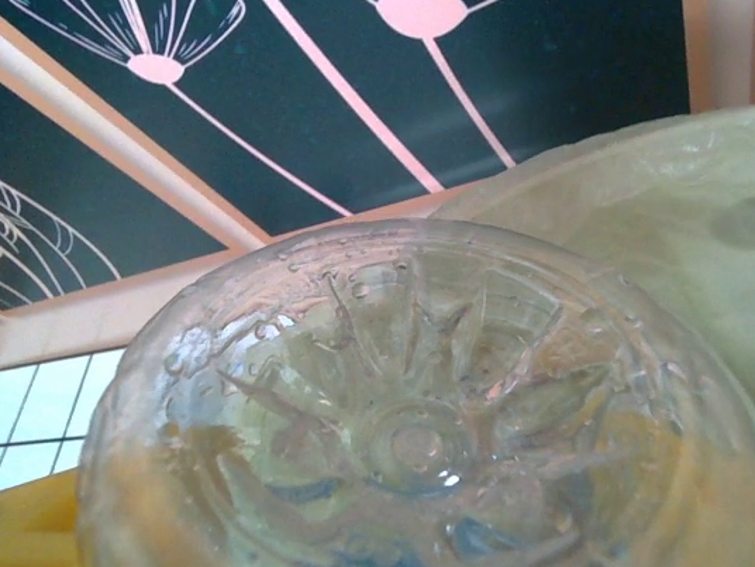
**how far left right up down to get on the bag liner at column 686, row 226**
right: 67 millimeters, up: 16 millimeters

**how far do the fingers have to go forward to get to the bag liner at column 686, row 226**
57 millimeters

